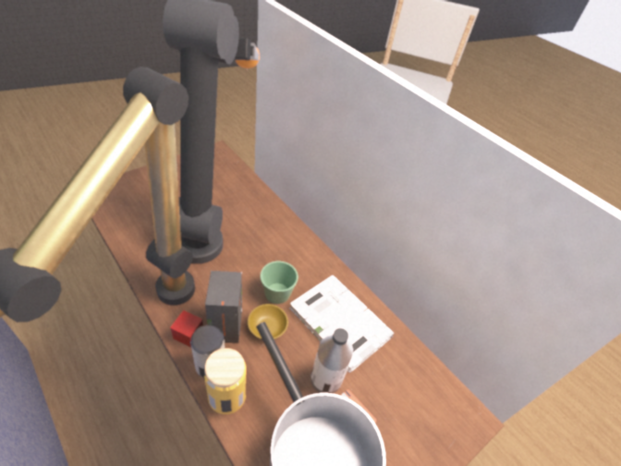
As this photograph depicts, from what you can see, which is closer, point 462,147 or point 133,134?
point 133,134

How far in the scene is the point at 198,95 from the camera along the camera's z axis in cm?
87.3

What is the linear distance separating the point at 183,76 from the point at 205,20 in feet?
0.411

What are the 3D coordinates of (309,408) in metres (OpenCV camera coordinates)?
(-0.004, 0.348, 0.834)

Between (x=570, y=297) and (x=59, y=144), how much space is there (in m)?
2.595

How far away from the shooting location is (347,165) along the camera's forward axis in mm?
1231

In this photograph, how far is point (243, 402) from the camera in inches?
34.37

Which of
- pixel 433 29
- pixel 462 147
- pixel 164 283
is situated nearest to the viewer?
pixel 462 147

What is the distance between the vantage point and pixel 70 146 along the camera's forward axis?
2.397m

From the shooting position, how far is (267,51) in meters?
1.323

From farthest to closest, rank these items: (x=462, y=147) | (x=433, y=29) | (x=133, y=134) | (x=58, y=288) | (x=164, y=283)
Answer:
(x=433, y=29) > (x=164, y=283) > (x=462, y=147) > (x=133, y=134) > (x=58, y=288)

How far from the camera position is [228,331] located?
0.931 meters

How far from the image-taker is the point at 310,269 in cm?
114.7

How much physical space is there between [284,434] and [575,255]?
2.164 feet

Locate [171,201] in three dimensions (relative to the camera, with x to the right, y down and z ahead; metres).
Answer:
(-0.275, -0.063, 0.817)

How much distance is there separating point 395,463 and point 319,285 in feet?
1.416

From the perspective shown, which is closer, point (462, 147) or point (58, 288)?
point (58, 288)

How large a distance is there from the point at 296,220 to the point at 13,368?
956 mm

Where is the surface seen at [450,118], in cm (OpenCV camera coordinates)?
(29.4, -24.1, 89.7)

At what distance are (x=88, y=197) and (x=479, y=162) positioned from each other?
29.01 inches

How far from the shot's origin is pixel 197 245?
3.595 feet

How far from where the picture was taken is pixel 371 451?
0.801 metres

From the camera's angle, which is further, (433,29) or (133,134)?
(433,29)
